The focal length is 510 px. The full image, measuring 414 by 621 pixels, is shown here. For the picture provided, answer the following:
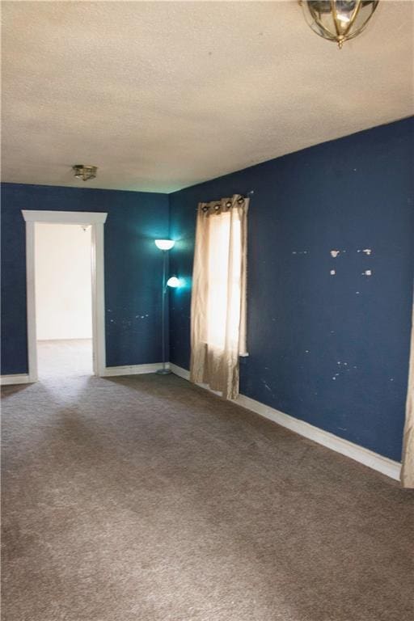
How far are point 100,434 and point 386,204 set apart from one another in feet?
9.32

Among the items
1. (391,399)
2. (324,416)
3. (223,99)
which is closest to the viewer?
(223,99)

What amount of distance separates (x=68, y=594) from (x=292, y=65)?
2.54 metres

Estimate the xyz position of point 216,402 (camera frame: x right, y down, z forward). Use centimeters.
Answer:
(10, 94, 526)

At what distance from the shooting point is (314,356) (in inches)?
160

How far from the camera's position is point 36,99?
2850 millimetres

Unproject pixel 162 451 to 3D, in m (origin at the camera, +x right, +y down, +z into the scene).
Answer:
(-0.33, 1.07, 3.88)

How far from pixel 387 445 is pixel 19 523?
7.65 ft

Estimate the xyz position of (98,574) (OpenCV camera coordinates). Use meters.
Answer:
(-0.50, 1.20, 2.34)

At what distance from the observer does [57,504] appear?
3.02 metres

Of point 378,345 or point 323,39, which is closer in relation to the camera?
point 323,39

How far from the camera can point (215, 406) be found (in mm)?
5117

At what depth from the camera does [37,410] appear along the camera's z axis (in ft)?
16.3

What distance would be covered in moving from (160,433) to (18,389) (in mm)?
2282

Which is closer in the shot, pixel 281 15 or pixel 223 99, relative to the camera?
pixel 281 15

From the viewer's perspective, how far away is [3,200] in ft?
19.2

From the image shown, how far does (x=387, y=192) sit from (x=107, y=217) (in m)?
3.86

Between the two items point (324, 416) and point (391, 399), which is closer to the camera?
point (391, 399)

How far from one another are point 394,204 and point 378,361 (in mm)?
1042

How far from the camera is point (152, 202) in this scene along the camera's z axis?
658 centimetres

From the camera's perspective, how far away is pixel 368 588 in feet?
7.31

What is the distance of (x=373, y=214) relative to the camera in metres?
3.47

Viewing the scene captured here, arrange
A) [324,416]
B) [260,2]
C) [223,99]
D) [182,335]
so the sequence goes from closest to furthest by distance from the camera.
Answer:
[260,2]
[223,99]
[324,416]
[182,335]
